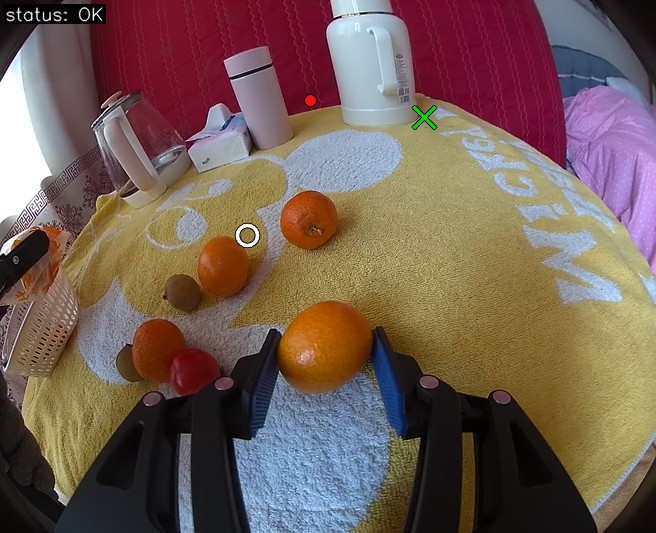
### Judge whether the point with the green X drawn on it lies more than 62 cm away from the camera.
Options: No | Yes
No

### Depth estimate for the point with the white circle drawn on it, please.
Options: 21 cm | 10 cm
21 cm

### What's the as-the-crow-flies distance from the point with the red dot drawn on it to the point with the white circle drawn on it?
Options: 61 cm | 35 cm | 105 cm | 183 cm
61 cm

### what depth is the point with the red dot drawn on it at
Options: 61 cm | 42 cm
61 cm

